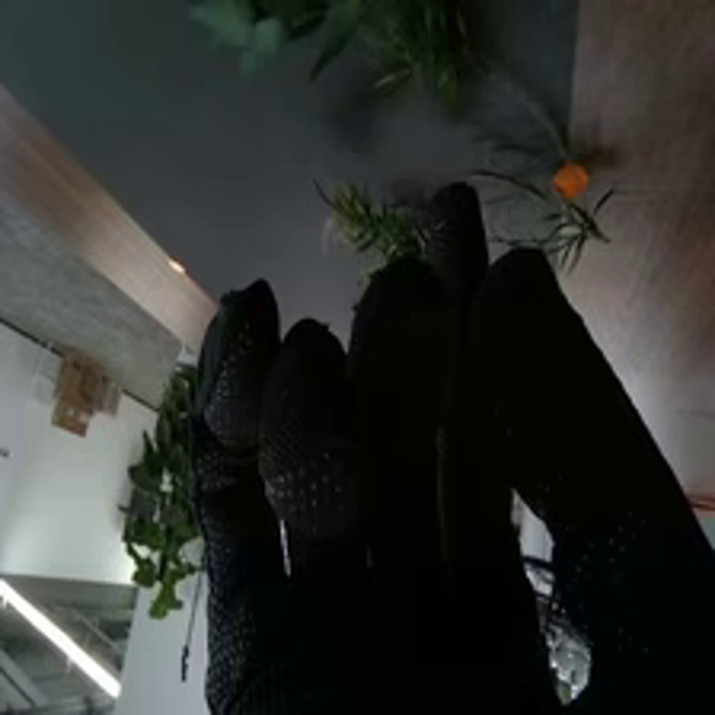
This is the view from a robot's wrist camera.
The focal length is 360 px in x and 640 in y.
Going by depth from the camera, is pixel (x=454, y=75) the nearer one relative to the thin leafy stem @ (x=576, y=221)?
Yes

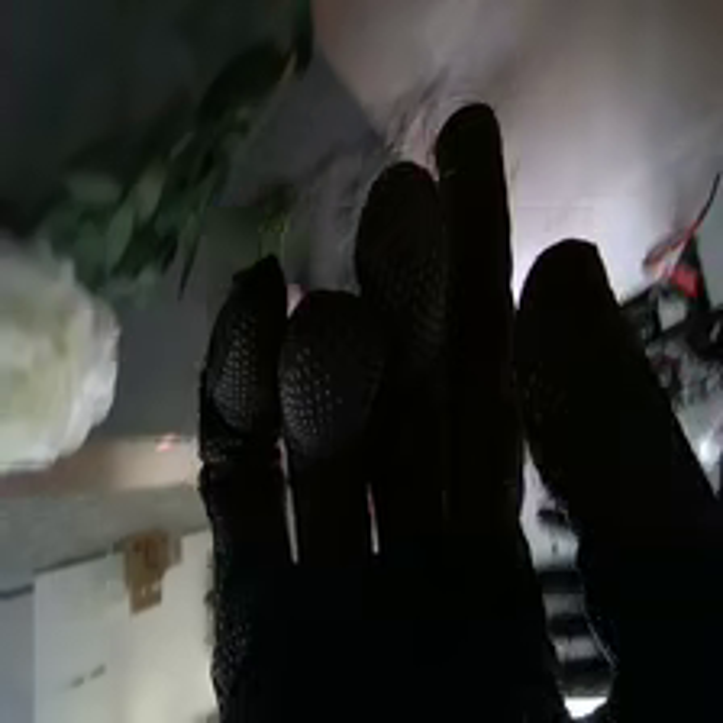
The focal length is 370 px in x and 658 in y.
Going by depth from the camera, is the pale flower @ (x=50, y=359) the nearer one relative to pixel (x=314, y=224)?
Yes

